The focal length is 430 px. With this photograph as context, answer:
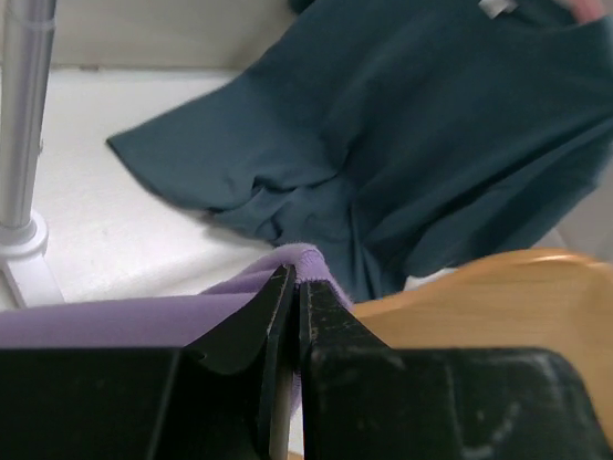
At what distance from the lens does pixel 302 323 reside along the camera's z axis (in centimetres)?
9.4

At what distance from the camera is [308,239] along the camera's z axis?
0.57m

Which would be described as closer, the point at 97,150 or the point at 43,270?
the point at 43,270

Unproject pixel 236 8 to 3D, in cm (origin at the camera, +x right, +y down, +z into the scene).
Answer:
(-10.4, -32.9, 63.9)

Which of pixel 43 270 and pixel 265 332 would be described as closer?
pixel 265 332

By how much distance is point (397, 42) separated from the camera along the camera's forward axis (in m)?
0.54

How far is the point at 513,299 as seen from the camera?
169 millimetres

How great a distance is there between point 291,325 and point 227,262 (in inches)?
16.29

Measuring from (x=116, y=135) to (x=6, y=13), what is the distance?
0.30 meters

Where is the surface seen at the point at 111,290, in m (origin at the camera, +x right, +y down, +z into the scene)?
(-0.195, 0.060, 0.435)

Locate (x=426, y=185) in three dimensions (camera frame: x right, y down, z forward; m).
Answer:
(0.154, -0.057, 0.552)

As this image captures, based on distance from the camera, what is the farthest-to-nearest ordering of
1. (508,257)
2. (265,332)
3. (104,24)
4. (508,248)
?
(104,24)
(508,248)
(508,257)
(265,332)

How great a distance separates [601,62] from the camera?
0.40 metres

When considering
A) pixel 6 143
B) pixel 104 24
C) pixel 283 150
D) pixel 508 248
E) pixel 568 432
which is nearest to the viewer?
pixel 568 432

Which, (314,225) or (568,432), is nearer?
(568,432)

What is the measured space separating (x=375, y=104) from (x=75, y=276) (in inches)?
16.48

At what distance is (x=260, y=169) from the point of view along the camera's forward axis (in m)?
0.58

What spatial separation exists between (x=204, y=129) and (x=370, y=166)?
0.24 meters

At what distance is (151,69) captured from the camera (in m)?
0.63

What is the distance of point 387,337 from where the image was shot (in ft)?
0.56

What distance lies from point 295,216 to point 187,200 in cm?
13.3

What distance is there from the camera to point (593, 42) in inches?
15.65

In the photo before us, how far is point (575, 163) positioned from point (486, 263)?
1.108 feet
